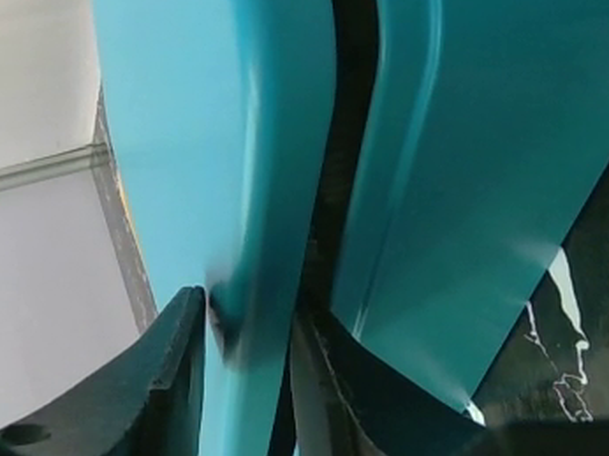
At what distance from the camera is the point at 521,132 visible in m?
0.123

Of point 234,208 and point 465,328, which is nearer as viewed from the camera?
point 234,208

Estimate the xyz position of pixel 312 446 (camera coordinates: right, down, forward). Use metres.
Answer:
(0.001, 0.035, 0.110)

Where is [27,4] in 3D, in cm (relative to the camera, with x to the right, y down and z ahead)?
(-24.3, -19.6, 58.3)

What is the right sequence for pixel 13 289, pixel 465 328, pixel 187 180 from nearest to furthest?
1. pixel 187 180
2. pixel 465 328
3. pixel 13 289

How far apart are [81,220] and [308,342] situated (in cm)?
105.4

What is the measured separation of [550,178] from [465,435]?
0.078m

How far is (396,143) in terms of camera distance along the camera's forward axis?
11.2 cm

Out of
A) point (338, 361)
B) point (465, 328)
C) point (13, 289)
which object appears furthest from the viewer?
point (13, 289)

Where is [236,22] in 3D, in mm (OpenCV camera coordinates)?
(-10, -29, 96)

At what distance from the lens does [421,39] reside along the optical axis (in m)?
0.100

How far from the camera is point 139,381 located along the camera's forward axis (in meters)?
0.092

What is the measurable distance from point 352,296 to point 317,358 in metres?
0.035

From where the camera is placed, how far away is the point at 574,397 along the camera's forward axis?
17.2 cm

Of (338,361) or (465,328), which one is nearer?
(338,361)

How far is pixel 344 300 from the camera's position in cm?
13.8

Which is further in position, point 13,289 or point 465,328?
point 13,289

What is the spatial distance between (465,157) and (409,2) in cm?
3.4

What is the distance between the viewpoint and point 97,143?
3.126 ft

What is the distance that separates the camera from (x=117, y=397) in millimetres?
86

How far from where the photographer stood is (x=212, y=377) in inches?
6.25

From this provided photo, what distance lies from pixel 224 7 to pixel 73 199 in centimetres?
106.8

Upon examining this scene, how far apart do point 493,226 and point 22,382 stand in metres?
1.040
